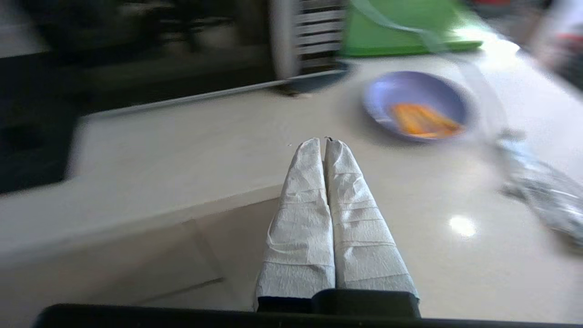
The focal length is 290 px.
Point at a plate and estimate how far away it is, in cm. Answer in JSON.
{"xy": [398, 89], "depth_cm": 61.7}
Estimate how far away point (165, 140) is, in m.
0.52
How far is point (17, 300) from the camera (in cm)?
45.7
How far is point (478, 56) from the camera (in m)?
0.68
